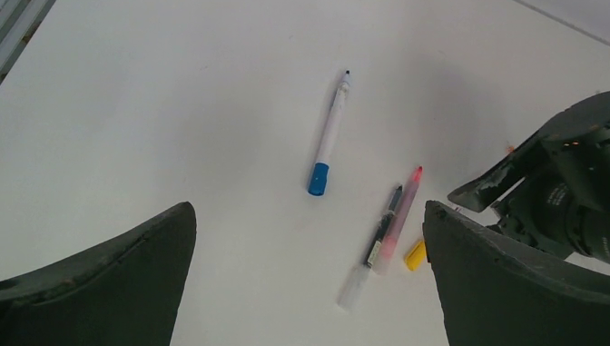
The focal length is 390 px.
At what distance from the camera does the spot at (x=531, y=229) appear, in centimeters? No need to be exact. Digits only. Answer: 32
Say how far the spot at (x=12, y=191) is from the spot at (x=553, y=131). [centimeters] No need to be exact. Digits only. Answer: 41
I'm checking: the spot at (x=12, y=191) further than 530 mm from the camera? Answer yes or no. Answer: No.
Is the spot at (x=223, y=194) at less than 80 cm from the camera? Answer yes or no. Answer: Yes.
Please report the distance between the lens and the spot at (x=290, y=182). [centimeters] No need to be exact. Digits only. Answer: 41
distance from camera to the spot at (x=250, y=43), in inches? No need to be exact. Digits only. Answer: 18
